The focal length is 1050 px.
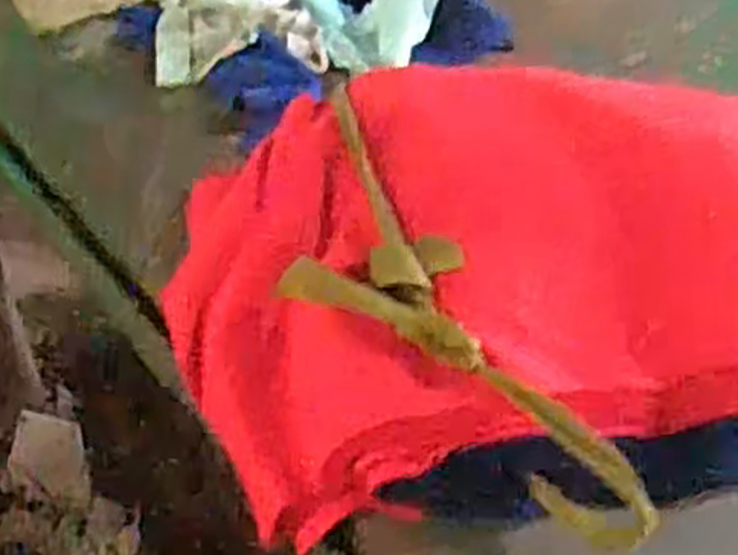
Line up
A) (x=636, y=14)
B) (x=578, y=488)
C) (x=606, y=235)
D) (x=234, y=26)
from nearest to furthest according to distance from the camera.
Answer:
(x=578, y=488)
(x=606, y=235)
(x=234, y=26)
(x=636, y=14)

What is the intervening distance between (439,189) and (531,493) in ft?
0.671

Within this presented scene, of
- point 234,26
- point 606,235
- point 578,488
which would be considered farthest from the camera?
point 234,26

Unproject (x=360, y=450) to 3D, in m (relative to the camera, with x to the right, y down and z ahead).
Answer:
(-0.005, 0.099, 0.603)

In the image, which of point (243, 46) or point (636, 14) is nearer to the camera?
point (243, 46)

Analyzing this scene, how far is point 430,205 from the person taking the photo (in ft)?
2.223

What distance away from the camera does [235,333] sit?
0.663m

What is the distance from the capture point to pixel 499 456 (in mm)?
598

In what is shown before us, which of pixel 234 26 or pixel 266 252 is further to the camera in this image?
pixel 234 26

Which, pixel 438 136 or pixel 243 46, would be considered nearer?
pixel 438 136

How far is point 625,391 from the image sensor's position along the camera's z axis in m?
0.618

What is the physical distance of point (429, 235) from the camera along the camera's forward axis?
2.183 ft

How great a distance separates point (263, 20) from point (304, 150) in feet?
0.615

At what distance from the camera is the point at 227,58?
85.0 cm

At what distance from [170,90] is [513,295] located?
0.360 m

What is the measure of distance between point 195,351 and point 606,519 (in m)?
0.271

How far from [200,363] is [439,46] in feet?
1.202

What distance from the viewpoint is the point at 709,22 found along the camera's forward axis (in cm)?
94.6

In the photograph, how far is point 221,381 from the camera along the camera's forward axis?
25.82 inches

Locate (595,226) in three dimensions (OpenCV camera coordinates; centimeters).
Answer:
(14.2, -3.2, 66.5)

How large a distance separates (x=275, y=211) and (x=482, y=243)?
13.9 centimetres

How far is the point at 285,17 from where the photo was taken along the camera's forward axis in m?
0.867

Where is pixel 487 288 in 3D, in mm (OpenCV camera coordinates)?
(72, 7, 649)
